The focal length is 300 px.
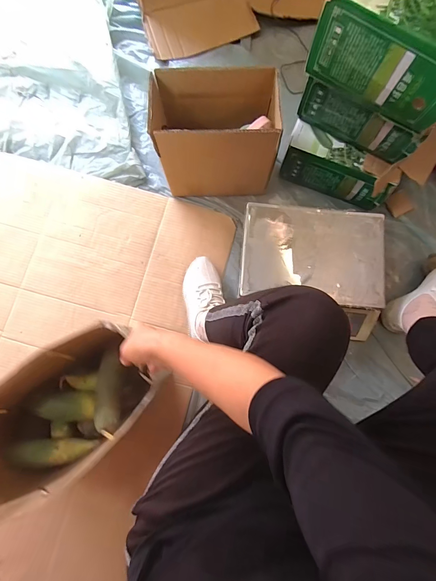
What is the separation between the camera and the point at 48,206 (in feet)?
2.668

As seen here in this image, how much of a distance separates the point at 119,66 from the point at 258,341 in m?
0.962

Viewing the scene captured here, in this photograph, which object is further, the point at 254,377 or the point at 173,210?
the point at 173,210

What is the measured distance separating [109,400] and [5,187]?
2.271ft

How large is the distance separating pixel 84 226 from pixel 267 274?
511 mm

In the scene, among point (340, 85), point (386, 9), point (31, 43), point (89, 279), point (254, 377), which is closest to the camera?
point (254, 377)

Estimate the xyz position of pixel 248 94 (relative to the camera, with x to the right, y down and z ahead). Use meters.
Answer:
(0.065, -0.427, 0.644)

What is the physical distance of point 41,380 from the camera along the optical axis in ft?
1.882

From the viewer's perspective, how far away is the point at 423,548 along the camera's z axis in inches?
5.81

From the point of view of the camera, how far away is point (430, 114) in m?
0.498

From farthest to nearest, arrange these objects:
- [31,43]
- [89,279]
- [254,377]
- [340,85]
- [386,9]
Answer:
1. [31,43]
2. [89,279]
3. [340,85]
4. [386,9]
5. [254,377]

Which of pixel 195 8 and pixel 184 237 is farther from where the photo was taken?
pixel 195 8

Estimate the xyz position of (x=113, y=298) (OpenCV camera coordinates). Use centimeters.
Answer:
(-27.4, 2.1, 77.3)

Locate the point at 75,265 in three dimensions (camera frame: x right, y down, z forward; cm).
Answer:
(-38.1, -6.6, 78.8)

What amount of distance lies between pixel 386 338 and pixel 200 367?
0.622 metres

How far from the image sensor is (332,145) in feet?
2.324

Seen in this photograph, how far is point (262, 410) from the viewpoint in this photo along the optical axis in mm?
251

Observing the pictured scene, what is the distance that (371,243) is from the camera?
2.279 feet

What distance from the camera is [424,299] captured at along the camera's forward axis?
674 millimetres

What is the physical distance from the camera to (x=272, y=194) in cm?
80.2

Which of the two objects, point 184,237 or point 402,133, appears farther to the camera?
point 184,237

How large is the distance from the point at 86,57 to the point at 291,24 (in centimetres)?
61.8

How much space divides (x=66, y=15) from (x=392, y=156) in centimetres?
100.8
